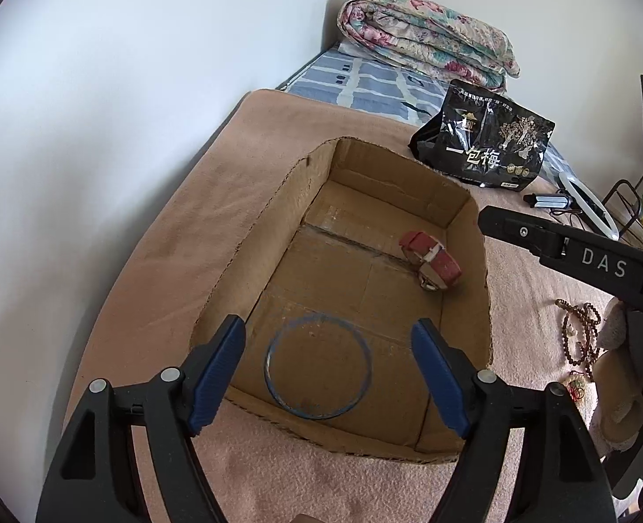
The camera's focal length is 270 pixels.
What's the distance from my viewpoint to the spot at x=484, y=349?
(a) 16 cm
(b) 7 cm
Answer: a
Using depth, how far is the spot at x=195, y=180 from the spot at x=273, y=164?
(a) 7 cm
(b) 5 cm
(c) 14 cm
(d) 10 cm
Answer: d
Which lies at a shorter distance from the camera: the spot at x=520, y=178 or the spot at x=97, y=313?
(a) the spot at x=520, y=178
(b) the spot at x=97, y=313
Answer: b
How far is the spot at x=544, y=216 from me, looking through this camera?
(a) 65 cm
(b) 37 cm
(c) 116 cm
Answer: b
